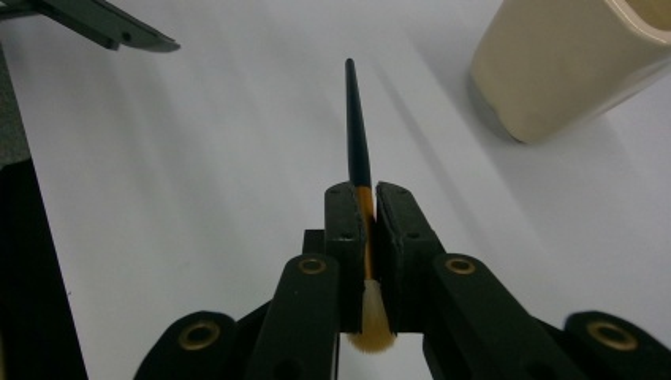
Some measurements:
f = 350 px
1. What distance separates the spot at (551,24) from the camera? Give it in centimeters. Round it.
About 17 cm.
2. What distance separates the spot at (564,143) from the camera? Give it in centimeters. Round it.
About 24 cm.
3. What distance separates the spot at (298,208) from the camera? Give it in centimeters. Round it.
About 23 cm.
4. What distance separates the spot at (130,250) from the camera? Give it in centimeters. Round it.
About 22 cm.
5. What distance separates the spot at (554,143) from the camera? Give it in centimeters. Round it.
About 24 cm.
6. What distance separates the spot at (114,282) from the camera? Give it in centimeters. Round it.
About 21 cm.
